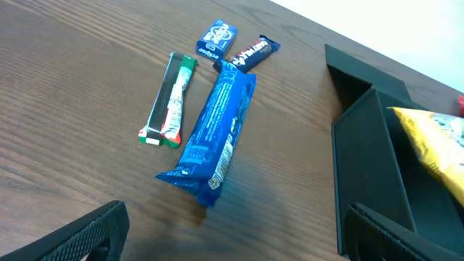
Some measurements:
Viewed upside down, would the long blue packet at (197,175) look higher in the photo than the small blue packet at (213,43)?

Yes.

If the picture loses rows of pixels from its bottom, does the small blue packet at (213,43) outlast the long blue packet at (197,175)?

Yes.

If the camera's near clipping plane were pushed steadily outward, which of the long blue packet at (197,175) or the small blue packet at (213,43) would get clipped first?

The long blue packet.

